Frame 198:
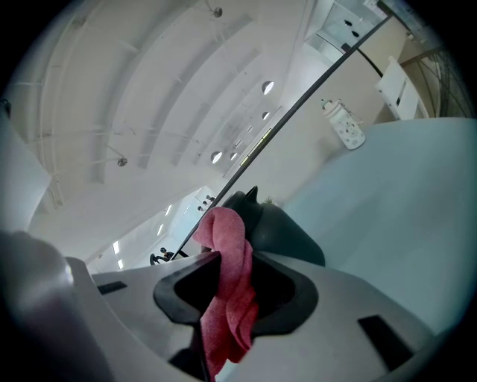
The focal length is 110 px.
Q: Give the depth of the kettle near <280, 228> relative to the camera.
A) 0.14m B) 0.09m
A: A
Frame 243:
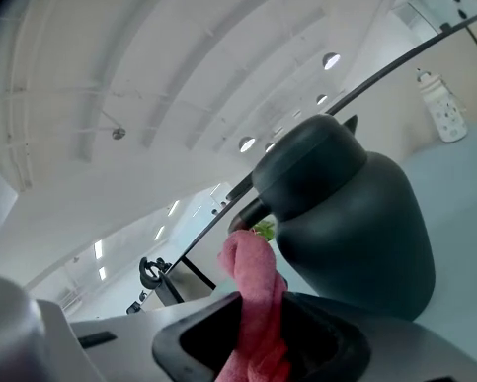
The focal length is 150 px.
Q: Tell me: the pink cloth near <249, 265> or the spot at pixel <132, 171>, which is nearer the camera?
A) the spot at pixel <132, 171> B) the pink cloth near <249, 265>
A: B
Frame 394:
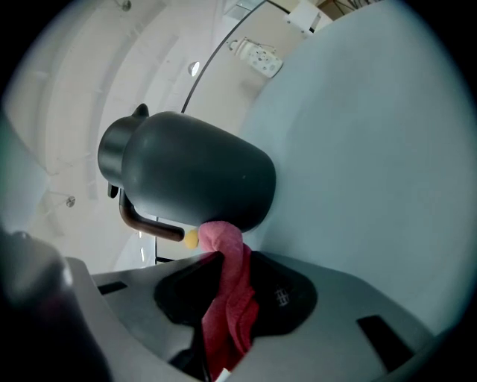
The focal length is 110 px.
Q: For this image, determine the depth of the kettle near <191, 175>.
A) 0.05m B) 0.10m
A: B
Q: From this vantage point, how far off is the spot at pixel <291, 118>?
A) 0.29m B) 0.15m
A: B
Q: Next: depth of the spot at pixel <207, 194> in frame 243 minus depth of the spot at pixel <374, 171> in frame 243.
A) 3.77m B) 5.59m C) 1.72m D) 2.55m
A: B
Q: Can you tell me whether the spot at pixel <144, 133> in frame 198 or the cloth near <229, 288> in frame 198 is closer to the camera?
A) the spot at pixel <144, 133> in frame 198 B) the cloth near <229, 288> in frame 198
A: B
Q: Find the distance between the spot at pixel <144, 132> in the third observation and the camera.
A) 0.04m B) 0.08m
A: B
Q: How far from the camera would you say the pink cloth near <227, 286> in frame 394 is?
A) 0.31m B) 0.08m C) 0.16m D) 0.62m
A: B
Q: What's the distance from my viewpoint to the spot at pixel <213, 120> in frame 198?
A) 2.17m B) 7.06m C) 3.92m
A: C
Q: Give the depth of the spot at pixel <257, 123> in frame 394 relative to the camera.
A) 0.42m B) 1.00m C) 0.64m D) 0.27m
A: D
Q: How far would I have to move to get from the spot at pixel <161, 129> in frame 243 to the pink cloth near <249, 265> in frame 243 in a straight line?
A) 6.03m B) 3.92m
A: B
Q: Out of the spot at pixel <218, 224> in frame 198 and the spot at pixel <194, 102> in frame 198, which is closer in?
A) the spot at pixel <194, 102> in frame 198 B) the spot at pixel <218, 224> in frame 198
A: B
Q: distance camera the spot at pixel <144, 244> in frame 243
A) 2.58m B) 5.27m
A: B
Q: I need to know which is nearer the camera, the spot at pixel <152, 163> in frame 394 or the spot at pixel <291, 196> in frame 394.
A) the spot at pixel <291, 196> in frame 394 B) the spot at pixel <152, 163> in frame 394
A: B
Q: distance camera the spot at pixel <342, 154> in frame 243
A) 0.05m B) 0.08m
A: B
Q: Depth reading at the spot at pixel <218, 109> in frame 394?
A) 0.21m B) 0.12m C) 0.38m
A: C
